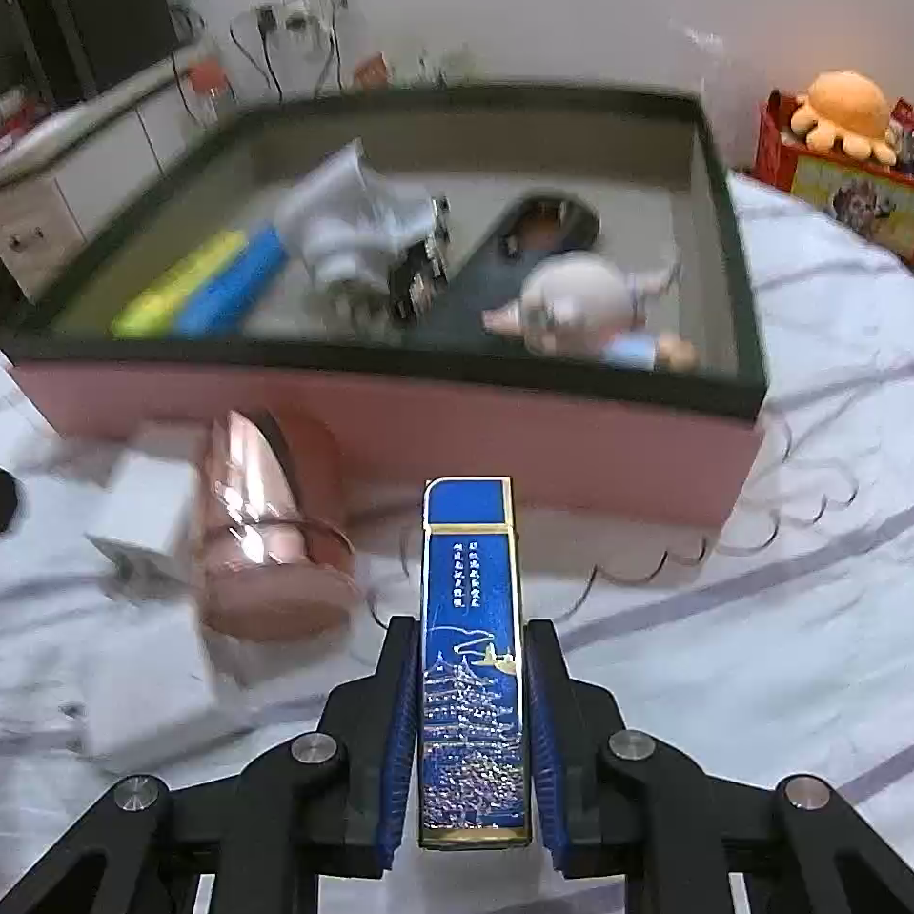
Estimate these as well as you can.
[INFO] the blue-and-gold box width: 1.8 cm
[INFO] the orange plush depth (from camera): 63.0 cm
